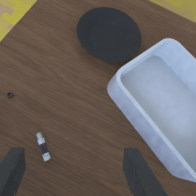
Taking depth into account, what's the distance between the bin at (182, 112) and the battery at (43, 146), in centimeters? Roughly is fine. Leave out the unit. 27
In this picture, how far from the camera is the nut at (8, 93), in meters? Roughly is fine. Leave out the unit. 0.28
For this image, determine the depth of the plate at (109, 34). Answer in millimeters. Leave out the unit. 357
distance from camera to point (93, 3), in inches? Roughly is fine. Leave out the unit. 15
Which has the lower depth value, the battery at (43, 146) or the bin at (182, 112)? battery
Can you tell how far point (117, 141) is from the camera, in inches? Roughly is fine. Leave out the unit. 12
